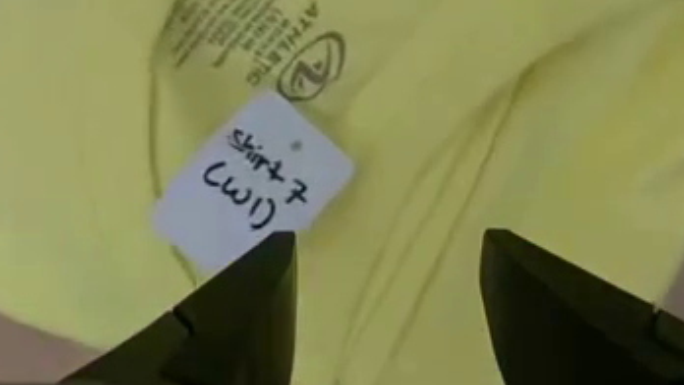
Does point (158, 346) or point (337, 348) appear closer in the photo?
point (158, 346)

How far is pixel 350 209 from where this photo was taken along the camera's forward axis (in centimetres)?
17.4

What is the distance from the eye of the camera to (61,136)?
0.19 m

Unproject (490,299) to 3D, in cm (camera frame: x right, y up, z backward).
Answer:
(2.3, -1.7, -10.3)

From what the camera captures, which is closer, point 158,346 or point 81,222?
point 158,346

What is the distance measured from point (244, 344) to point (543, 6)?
120 millimetres

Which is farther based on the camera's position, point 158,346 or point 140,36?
point 140,36

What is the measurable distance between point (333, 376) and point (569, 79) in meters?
0.10

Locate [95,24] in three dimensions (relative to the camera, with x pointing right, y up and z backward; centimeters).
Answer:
(-7.1, 4.8, -17.5)

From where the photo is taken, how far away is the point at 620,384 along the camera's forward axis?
6.7 cm

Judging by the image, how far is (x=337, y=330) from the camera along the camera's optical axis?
0.596 feet

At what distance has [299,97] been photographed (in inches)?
6.82

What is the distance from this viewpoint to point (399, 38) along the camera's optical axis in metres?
0.17

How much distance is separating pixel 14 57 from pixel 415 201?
12.5cm

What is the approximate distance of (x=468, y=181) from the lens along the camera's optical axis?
0.17m

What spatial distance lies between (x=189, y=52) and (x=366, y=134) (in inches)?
2.12

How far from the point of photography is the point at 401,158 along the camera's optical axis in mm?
172

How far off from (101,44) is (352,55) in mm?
72

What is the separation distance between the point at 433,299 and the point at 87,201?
10.6 cm

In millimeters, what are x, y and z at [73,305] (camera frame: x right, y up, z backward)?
(-86, -36, -203)

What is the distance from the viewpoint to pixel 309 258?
0.580 ft
